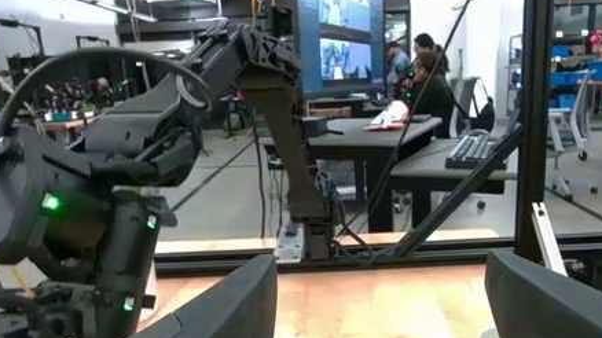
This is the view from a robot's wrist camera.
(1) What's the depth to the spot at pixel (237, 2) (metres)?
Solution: 5.507
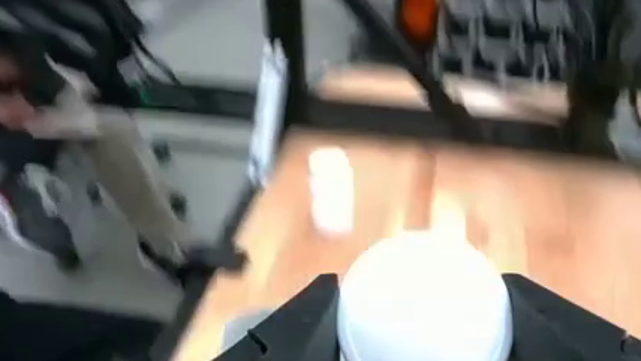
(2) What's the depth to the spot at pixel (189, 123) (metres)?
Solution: 0.635
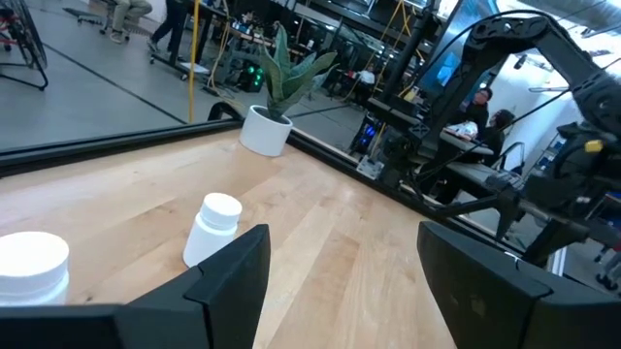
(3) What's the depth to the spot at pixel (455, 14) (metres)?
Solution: 1.134
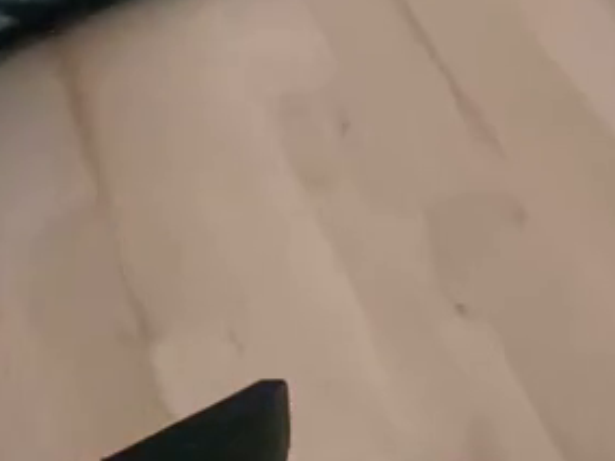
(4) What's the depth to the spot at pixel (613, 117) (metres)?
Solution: 0.320
